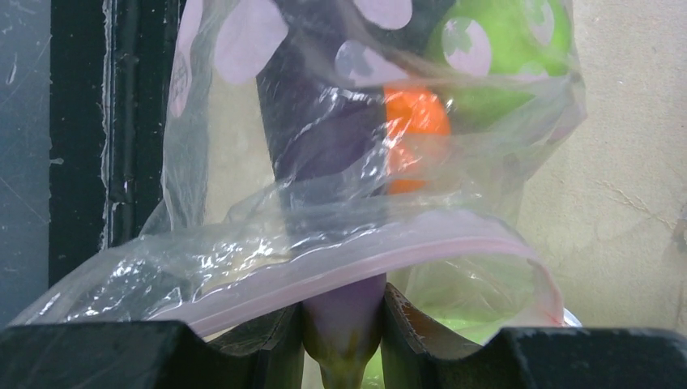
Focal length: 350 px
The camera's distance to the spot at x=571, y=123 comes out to twenty-five centimetres.
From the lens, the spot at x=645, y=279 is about twenty-five centimetres away.
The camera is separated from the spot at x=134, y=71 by twenty-seven centimetres.
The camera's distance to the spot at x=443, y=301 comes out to twenty-six centimetres.
